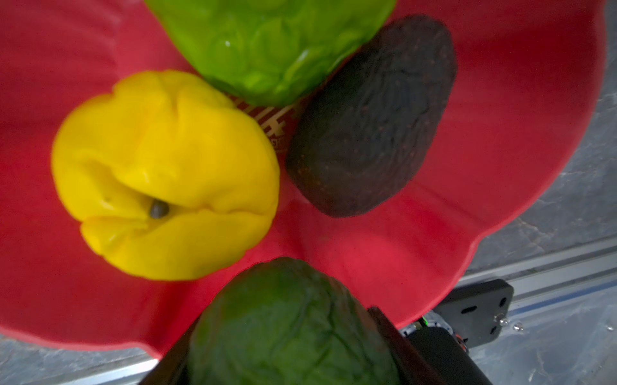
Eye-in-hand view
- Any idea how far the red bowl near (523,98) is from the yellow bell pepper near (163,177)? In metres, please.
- About 0.145 m, straight-line.
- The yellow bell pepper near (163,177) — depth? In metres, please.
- Around 0.056 m.
